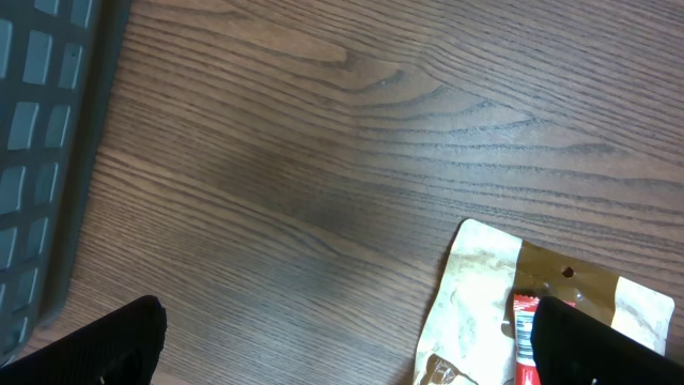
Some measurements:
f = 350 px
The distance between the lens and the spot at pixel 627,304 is 233 millimetres.
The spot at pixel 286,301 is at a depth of 265 millimetres.
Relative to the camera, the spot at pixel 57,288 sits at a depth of 271 millimetres.
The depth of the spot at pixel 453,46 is 228 millimetres.
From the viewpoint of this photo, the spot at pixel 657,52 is 217 millimetres away.
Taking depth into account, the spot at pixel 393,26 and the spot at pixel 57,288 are 322 millimetres apart.
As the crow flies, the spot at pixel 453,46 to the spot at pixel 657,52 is 127 millimetres.
